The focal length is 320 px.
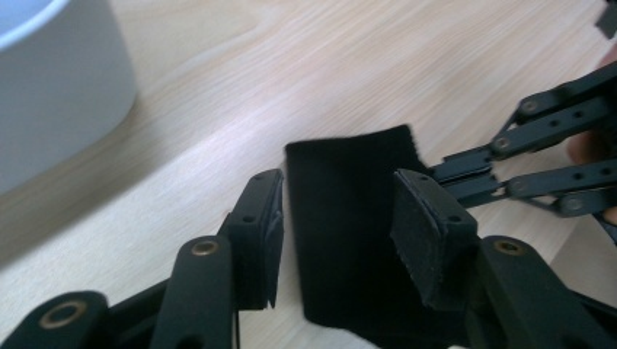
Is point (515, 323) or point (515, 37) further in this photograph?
point (515, 37)

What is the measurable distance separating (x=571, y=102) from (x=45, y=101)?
0.216 meters

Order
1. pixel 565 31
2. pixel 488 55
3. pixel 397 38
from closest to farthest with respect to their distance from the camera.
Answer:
pixel 397 38 < pixel 488 55 < pixel 565 31

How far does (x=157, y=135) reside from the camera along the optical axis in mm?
155

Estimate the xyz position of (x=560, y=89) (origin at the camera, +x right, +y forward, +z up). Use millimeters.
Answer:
(124, 154, 42)

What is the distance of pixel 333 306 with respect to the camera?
15.4 cm

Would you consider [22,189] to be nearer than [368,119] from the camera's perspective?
Yes

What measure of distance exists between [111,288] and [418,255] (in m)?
0.127

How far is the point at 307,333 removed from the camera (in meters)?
0.154

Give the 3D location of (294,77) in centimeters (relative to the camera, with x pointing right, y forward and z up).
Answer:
(-0.8, 18.5, 5.7)

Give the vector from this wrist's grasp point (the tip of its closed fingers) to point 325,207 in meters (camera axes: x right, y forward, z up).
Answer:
(-0.001, 0.053, -0.010)

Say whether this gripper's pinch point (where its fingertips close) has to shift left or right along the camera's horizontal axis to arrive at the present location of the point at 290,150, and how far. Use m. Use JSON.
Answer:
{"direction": "left", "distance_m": 0.020}

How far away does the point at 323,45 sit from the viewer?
7.71 inches

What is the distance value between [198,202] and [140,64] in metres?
0.077

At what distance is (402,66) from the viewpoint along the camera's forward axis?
211 millimetres

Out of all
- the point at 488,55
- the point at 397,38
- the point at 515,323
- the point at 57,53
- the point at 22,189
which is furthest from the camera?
the point at 488,55

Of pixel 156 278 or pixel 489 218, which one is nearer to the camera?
pixel 156 278

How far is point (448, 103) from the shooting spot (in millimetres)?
215

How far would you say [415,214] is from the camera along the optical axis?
86 mm

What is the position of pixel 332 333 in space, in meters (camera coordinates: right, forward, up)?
(0.012, 0.156, -0.079)

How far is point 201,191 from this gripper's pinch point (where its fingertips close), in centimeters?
7.4

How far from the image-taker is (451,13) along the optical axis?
0.237 m

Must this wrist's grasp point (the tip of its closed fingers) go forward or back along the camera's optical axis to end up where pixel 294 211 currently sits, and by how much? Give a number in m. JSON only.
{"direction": "forward", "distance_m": 0.051}

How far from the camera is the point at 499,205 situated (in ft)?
0.675

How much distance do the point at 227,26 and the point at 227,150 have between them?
0.074 metres

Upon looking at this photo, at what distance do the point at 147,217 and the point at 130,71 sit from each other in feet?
0.211
